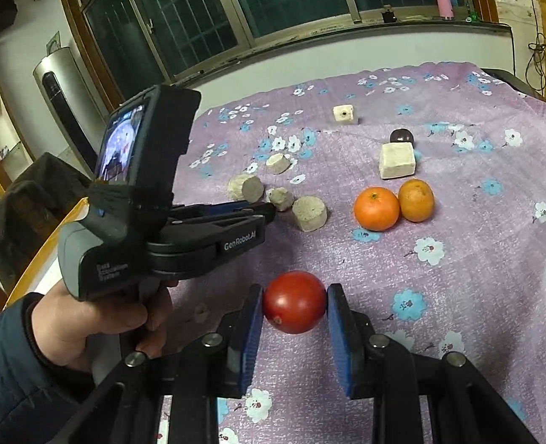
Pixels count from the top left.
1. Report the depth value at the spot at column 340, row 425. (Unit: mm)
The distance between the lens and the spot at column 340, row 425 is 100 millimeters.
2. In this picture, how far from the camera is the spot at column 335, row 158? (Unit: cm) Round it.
In camera coordinates, the spot at column 335, row 158 has a depth of 29 centimeters.
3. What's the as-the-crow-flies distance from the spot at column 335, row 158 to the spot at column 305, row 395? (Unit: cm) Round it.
The vector from the spot at column 335, row 158 to the spot at column 305, row 395 has a length of 24 centimeters.
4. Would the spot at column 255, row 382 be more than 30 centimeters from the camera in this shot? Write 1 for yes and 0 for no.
0
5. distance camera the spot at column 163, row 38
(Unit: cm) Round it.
The spot at column 163, row 38 appears at a camera distance of 136 centimeters.
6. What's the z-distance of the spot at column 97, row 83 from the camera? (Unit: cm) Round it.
Seen from the camera, the spot at column 97, row 83 lies at a depth of 154 centimeters.
